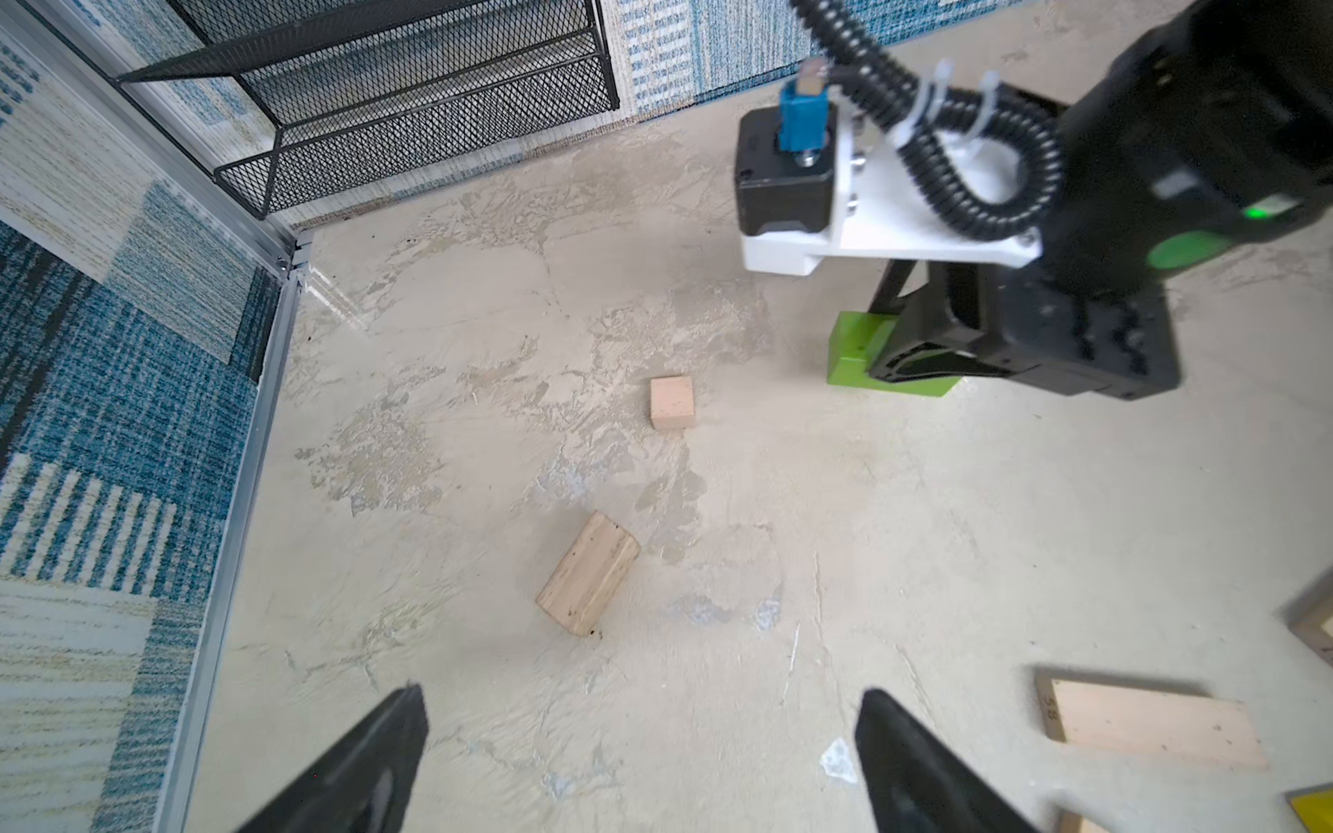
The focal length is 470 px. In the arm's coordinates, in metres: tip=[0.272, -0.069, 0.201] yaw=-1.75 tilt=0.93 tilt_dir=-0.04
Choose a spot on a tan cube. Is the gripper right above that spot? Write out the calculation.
Tan cube: pixel (673, 389)
Going straight down, the gripper lands at: (699, 655)
Error right in the picture ≈ -0.007 m
Error up in the picture ≈ 0.154 m
Picture right, in the arm's axes = (cos(yaw), sin(yaw)) = (cos(-1.75), sin(-1.75)) = (-0.178, -0.984)
Picture up, in the arm's axes = (-sin(yaw), cos(yaw)) = (0.984, -0.178)
Move = error right · picture right + error up · picture up = -0.007 · (-0.178, -0.984) + 0.154 · (0.984, -0.178) = (0.153, -0.021) m
Goal = tip + move = (0.272, -0.069) + (0.153, -0.021) = (0.425, -0.090) m
Length of the move = √(0.153² + (-0.021)²) = 0.154 m
Lined up (within 0.02 m)? 0.154 ≥ 0.02, so no
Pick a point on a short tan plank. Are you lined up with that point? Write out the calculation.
Short tan plank: pixel (576, 594)
Going straight down, the gripper lands at: (699, 655)
Error right in the picture ≈ -0.065 m
Error up in the picture ≈ 0.030 m
Picture right, in the arm's axes = (cos(yaw), sin(yaw)) = (cos(-1.75), sin(-1.75)) = (-0.178, -0.984)
Picture up, in the arm's axes = (-sin(yaw), cos(yaw)) = (0.984, -0.178)
Move = error right · picture right + error up · picture up = -0.065 · (-0.178, -0.984) + 0.030 · (0.984, -0.178) = (0.041, 0.059) m
Goal = tip + move = (0.272, -0.069) + (0.041, 0.059) = (0.313, -0.010) m
Length of the move = √(0.041² + 0.059²) = 0.072 m
Lined up (within 0.02 m)? 0.072 ≥ 0.02, so no
